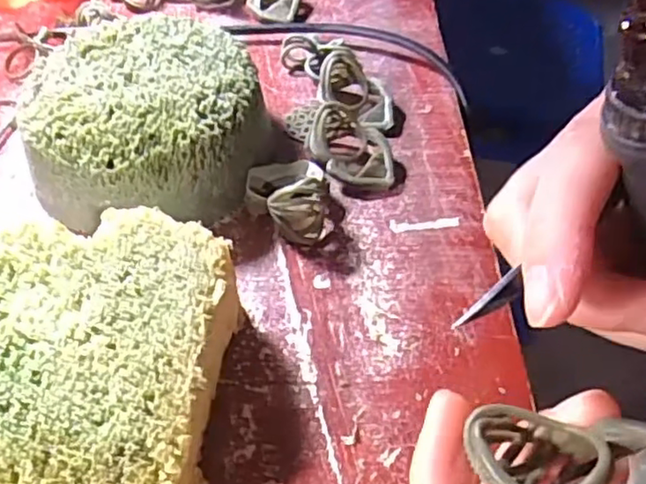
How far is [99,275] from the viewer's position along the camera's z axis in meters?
0.199

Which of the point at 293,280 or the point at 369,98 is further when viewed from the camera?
the point at 369,98

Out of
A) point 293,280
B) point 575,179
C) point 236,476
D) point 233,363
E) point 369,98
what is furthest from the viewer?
point 369,98

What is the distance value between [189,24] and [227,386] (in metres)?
0.168

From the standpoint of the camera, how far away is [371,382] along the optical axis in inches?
8.78

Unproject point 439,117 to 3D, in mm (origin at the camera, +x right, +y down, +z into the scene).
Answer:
(56, -60, 316)

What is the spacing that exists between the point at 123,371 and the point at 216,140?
0.109m

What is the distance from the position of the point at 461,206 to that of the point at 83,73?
6.84 inches

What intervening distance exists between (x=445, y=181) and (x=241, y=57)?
4.16 inches

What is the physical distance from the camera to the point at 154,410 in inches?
6.70

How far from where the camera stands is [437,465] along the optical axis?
139 mm

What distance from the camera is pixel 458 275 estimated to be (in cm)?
25.4

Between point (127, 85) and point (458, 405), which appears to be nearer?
point (458, 405)

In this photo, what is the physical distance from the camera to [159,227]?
0.214 metres

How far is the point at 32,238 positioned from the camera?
210 mm

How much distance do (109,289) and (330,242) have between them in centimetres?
10.0

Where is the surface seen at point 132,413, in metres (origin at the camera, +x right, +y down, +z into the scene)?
(-0.053, 0.048, 0.169)

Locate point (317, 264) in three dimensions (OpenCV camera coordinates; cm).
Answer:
(-0.2, 1.0, 25.6)

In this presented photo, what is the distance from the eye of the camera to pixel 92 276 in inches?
7.84

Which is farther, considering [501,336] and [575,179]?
[501,336]

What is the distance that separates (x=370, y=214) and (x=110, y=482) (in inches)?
6.26

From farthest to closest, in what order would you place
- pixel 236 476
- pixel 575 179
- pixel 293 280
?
1. pixel 293 280
2. pixel 236 476
3. pixel 575 179

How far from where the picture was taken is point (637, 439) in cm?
12.7
